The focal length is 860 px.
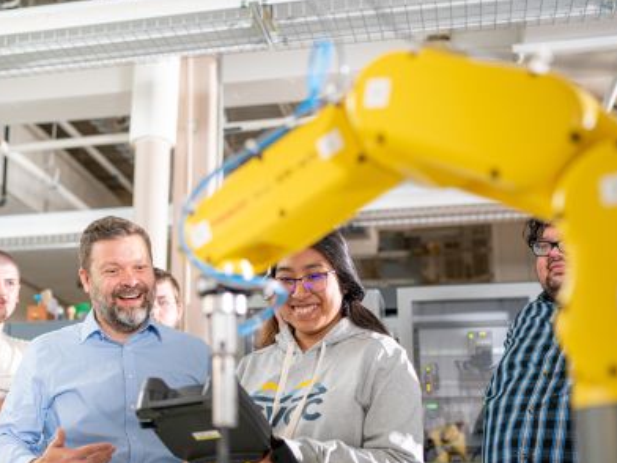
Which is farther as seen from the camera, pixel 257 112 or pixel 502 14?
pixel 257 112

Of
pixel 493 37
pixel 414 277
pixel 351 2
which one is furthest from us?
pixel 414 277

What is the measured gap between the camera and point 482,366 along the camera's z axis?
464cm

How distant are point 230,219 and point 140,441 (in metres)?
1.08

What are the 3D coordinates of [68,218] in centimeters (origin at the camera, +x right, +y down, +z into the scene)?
(-146, -8, 519)

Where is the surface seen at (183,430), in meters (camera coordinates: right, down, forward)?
(-0.23, 0.37, 1.59)

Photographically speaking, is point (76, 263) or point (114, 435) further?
point (76, 263)

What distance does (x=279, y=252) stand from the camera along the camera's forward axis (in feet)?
3.94

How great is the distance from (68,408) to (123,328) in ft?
0.87

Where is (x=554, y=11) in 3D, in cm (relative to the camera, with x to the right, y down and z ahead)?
(84, -75, 307)

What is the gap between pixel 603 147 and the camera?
0.92m

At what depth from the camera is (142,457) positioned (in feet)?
6.72

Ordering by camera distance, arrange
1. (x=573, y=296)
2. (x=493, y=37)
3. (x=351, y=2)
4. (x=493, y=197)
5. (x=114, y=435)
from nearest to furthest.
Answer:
(x=573, y=296)
(x=493, y=197)
(x=114, y=435)
(x=351, y=2)
(x=493, y=37)

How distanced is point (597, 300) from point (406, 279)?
8.19 m

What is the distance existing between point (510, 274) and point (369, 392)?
667 centimetres

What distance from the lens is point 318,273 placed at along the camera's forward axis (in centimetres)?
201

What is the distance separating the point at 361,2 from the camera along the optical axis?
9.81ft

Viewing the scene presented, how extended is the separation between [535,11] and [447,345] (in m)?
2.10

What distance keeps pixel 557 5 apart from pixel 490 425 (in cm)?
158

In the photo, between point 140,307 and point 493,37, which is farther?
point 493,37

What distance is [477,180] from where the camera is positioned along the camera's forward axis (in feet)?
3.34

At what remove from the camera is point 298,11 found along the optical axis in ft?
9.99

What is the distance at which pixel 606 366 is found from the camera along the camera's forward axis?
86cm
